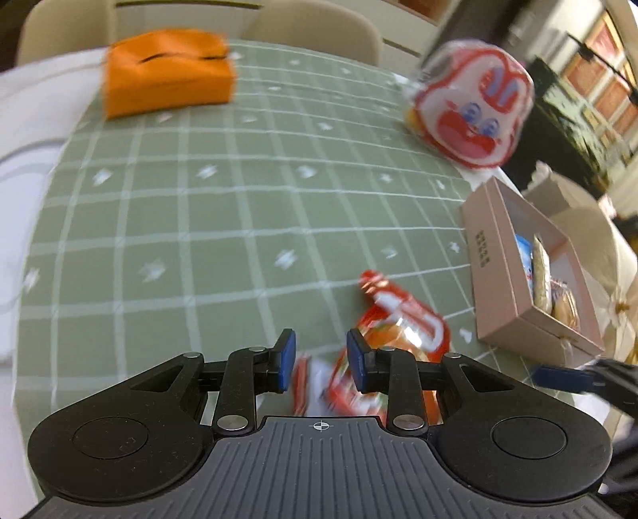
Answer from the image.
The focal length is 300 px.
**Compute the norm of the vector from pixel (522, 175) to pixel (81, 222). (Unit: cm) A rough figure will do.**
231 centimeters.

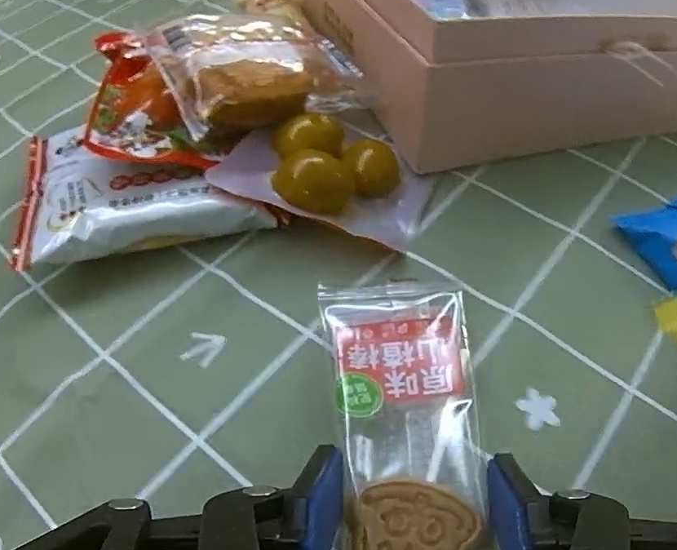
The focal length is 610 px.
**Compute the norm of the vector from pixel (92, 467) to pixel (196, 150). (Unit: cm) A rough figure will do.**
12 centimeters.

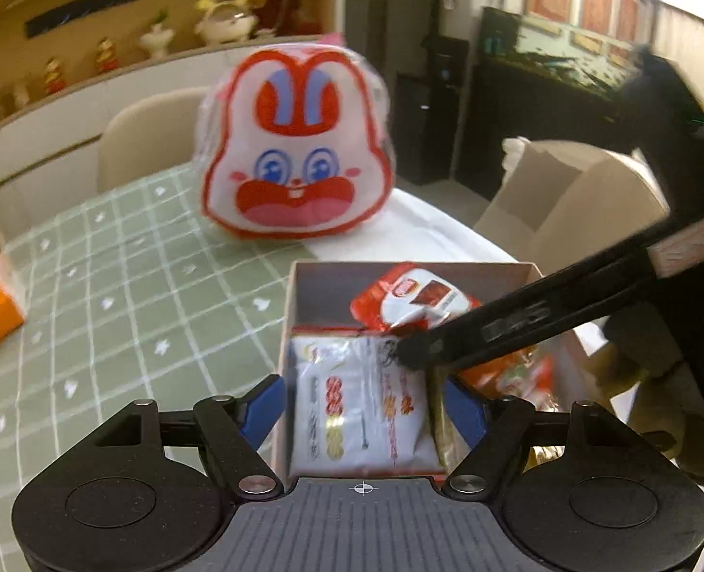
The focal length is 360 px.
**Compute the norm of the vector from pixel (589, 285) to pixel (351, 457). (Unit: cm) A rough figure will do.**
14 centimeters.

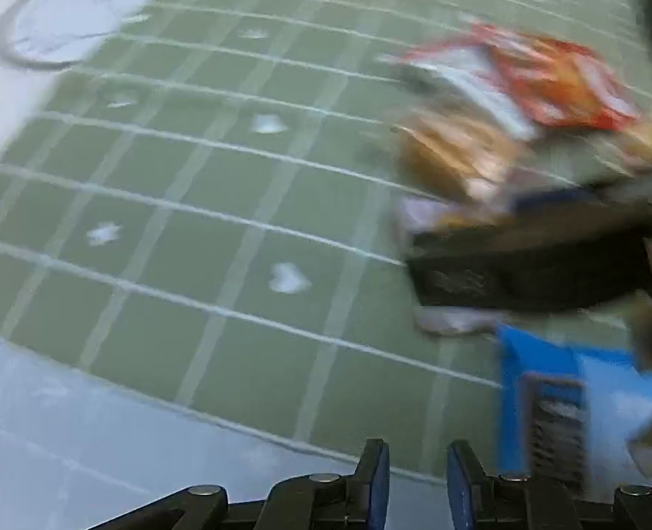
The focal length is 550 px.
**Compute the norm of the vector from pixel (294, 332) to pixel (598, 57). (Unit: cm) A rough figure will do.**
36 centimeters.

